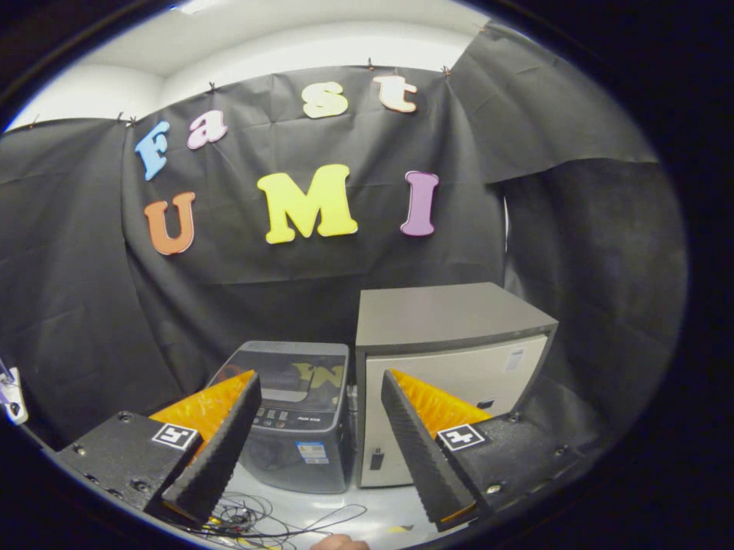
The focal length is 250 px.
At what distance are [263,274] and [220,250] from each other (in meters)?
0.168

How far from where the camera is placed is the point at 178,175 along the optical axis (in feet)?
1.907

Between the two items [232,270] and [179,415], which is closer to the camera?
[179,415]

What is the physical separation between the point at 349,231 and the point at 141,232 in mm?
748

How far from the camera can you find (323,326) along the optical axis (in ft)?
2.504

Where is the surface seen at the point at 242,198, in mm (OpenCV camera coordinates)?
(-361, -265, 634)

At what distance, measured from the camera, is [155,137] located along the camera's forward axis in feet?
1.646

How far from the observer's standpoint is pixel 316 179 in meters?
0.652

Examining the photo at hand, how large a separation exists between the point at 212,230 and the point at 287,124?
45.4 centimetres

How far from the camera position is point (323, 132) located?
61.8cm

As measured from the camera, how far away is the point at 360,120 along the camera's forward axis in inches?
24.55

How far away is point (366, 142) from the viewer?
641mm

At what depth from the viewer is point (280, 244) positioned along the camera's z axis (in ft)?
2.256

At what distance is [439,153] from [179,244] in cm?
92.1

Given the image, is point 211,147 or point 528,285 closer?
point 211,147

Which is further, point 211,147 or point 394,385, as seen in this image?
point 211,147

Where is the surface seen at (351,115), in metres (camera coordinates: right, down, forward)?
(-0.022, -0.571, 0.613)
